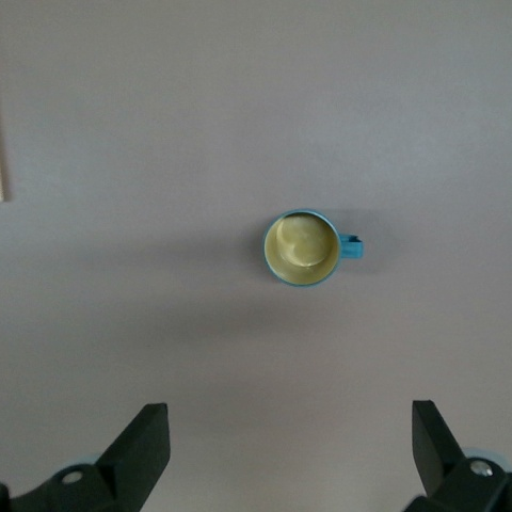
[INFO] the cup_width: 3.7 in
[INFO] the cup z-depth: 20.6 in
